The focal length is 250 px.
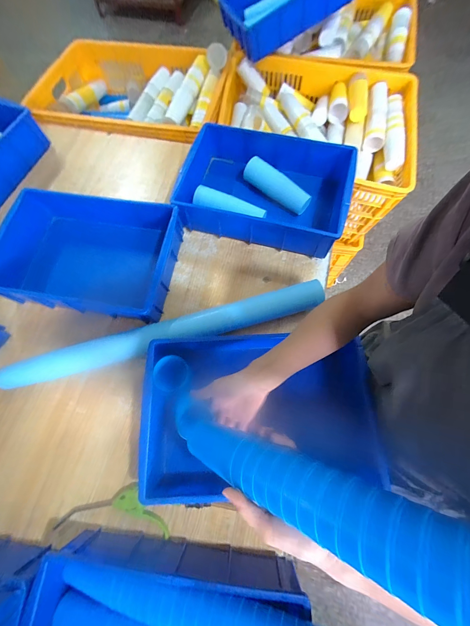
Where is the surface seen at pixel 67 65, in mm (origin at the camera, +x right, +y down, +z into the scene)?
(-598, -883, 903)

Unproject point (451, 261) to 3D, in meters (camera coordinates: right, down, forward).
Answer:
(0.175, -0.042, 0.205)

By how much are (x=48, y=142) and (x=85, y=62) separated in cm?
50.6

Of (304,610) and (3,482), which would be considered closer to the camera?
(304,610)

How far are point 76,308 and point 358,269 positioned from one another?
1382 mm

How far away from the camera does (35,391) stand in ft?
1.857

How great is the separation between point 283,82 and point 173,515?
131.2 cm

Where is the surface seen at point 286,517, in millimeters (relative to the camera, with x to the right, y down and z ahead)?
(49, 195, 240)

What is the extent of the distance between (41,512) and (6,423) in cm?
20.3

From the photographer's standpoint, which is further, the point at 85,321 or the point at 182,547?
the point at 85,321

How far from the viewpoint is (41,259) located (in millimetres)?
615

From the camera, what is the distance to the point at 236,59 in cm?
90.6

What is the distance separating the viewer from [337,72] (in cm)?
88.2

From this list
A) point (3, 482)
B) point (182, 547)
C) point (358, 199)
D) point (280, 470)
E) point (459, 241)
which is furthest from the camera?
point (358, 199)

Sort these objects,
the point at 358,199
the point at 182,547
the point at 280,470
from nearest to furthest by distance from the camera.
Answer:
1. the point at 280,470
2. the point at 182,547
3. the point at 358,199

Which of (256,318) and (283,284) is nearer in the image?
(256,318)

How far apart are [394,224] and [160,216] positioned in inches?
57.03

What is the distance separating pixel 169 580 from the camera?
1.223 ft

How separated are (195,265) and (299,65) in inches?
32.68

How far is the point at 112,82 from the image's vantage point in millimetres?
1039

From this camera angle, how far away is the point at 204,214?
60.7 centimetres

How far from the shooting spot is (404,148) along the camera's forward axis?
0.808 m

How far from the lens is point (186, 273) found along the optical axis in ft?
2.122
